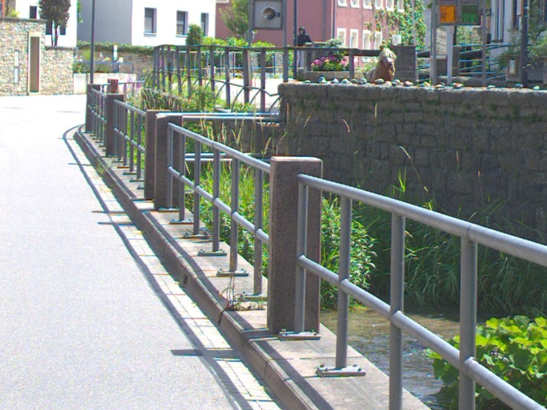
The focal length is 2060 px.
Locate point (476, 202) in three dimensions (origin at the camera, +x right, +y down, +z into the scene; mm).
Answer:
(2091, -24, 21269)

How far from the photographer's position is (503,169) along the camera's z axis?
20918 mm

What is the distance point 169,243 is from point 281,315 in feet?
23.4

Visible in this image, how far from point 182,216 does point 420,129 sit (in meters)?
2.81

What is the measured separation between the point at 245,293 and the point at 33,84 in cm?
6299

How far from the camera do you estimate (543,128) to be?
803 inches

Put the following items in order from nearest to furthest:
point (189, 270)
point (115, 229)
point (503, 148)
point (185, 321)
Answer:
1. point (185, 321)
2. point (189, 270)
3. point (503, 148)
4. point (115, 229)

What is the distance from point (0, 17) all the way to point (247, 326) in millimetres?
60814

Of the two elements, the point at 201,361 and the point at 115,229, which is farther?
the point at 115,229

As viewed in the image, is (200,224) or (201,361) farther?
(200,224)

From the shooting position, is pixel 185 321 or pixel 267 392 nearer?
pixel 267 392

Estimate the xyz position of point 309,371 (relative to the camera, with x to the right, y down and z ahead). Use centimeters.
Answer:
(20, 91, 1133)

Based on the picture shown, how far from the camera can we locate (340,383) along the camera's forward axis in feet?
36.0

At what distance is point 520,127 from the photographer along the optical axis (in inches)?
812

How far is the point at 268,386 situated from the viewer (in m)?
11.6

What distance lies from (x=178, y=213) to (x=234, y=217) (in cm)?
339

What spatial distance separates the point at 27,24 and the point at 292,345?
64.5 meters

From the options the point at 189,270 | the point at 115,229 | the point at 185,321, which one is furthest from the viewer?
the point at 115,229

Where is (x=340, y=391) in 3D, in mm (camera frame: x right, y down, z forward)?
(341, 950, 10575)

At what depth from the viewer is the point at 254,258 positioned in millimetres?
16860

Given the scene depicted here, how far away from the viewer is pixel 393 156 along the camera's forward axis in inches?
891

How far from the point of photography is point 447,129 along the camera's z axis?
2168 cm

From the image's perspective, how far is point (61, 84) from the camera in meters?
79.5
